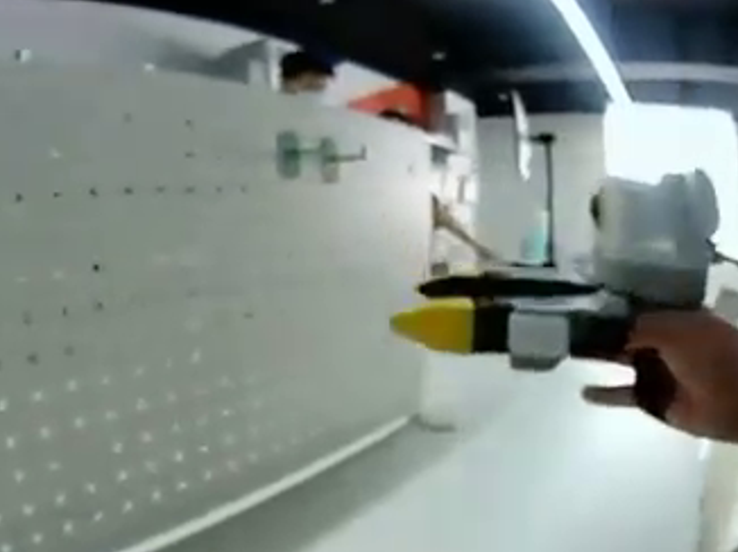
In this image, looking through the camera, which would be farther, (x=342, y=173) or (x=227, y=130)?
(x=342, y=173)

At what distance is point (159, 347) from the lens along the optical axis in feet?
1.042

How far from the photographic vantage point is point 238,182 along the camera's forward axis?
0.367 m

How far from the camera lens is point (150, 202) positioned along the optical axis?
307 mm

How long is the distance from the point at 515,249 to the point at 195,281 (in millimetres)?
4807

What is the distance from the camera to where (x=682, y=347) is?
8.59 inches

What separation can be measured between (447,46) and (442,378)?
4.068 meters

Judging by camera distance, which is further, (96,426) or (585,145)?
(585,145)

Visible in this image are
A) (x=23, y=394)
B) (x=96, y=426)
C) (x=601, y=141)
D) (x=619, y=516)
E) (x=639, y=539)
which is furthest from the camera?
(x=601, y=141)

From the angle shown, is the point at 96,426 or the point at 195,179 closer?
the point at 96,426

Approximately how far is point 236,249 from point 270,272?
0.136 feet

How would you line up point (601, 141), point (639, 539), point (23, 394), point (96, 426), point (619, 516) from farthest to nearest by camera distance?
point (601, 141)
point (619, 516)
point (639, 539)
point (96, 426)
point (23, 394)

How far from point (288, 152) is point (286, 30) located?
134.56 inches

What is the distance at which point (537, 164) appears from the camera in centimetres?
471.0

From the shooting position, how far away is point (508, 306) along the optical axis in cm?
25.8

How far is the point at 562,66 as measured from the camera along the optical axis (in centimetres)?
450.5

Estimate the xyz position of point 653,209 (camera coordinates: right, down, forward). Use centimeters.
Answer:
(15.0, -4.0, 22.1)

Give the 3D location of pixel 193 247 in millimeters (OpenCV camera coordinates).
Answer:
(-128, -23, 338)

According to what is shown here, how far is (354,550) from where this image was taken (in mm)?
337

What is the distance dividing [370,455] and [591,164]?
5.093m

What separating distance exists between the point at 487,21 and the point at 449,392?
3.960m

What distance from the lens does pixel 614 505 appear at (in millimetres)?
396

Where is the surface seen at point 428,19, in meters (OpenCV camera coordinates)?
(0.576, -2.167, 3.636)
